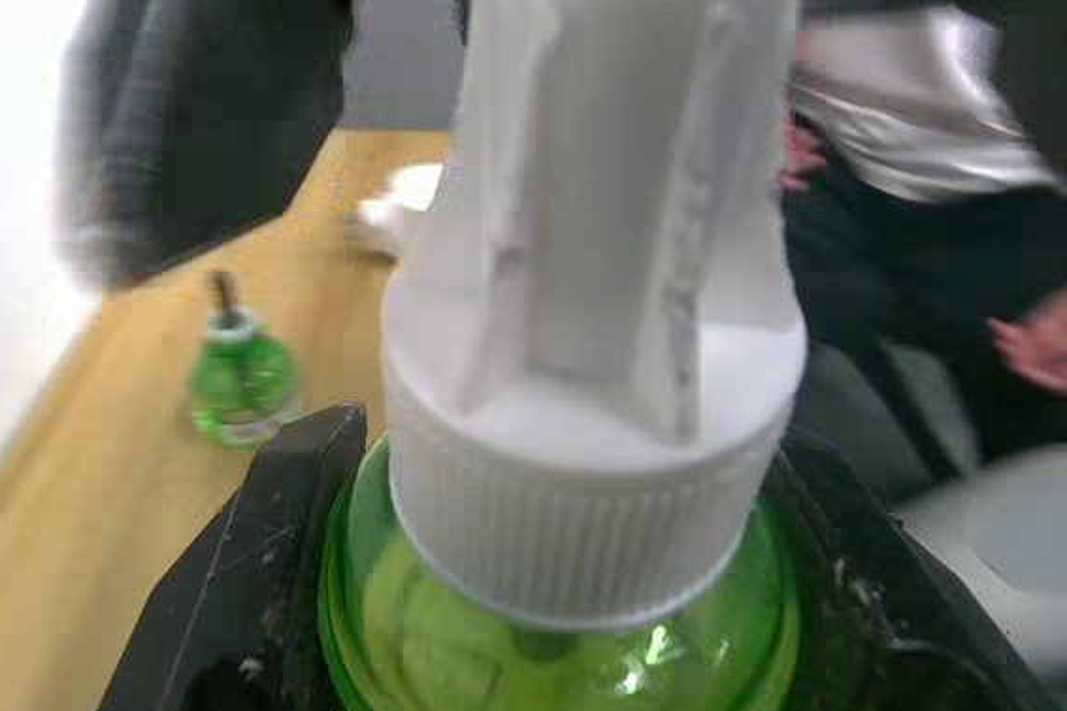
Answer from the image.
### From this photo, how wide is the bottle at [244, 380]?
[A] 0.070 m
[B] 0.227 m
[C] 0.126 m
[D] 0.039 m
[D]

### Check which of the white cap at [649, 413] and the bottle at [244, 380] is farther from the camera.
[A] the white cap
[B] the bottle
[B]

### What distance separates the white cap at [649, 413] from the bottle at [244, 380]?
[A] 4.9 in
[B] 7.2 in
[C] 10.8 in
[C]

